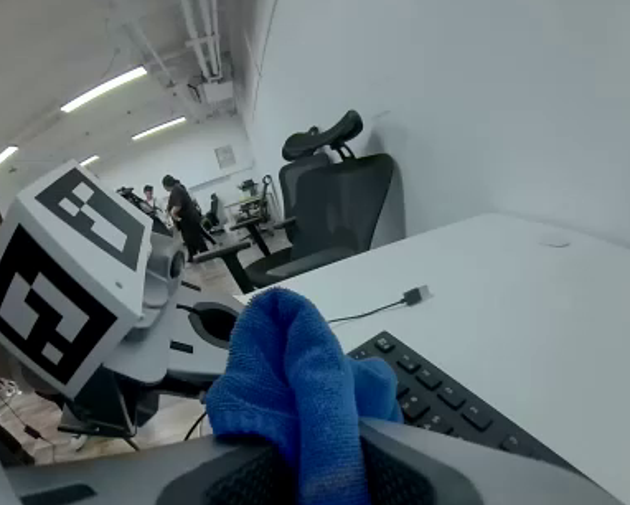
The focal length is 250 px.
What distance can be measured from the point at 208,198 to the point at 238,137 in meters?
1.244

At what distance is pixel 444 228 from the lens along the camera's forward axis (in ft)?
1.582

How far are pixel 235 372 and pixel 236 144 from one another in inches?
197.57

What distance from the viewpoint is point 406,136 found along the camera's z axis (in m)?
0.722

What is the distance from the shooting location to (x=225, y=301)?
19.4 cm

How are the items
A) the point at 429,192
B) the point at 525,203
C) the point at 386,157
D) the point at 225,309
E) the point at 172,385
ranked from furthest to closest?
the point at 386,157
the point at 429,192
the point at 525,203
the point at 225,309
the point at 172,385

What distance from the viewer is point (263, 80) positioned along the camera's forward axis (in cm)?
223.0

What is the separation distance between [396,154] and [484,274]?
24.84 inches

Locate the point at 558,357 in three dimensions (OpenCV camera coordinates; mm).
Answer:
(197, 78, 139)

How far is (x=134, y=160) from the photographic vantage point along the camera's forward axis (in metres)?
4.107

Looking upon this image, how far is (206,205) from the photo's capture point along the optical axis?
174.35 inches

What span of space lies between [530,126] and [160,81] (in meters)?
4.607

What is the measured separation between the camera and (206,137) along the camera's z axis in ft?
14.124

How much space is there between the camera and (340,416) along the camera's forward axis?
0.076 meters

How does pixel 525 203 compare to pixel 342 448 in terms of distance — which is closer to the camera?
pixel 342 448

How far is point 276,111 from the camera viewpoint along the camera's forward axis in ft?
7.081

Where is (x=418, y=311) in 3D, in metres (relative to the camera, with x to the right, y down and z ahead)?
(0.114, 0.063, 0.257)

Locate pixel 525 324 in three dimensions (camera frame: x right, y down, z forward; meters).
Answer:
(0.200, 0.062, 0.185)

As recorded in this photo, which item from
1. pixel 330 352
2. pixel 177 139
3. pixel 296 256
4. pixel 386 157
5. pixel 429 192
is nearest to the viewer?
pixel 330 352

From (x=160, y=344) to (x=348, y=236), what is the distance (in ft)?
2.765

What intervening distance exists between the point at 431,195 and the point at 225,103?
467.0cm

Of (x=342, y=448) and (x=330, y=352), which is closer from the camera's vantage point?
(x=342, y=448)

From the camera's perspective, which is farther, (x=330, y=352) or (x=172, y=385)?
(x=172, y=385)
